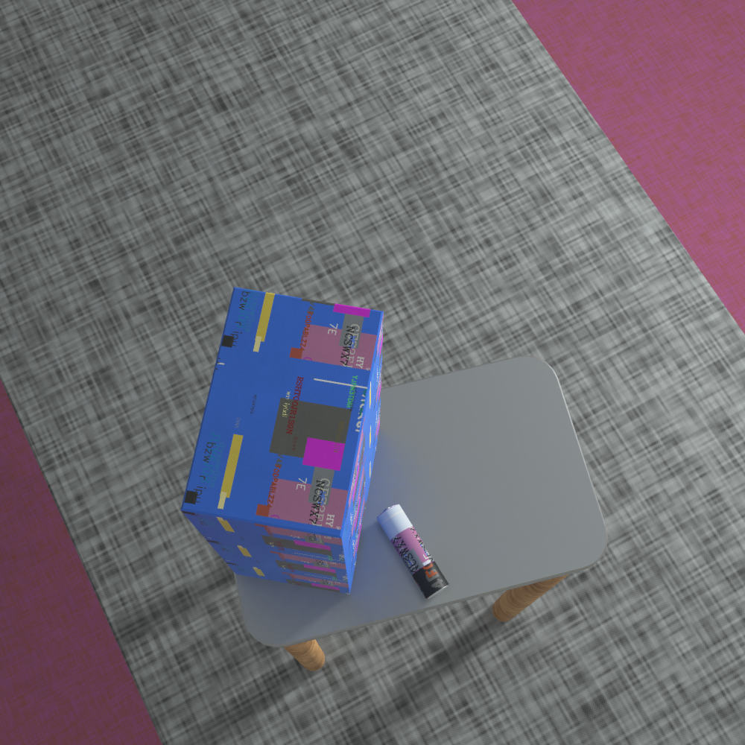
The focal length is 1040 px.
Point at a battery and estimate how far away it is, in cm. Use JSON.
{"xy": [412, 551], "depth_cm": 54.1}
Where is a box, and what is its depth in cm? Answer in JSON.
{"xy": [289, 439], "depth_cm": 39.7}
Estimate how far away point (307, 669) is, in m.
0.83
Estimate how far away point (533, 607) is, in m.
0.85
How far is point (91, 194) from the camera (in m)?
0.97
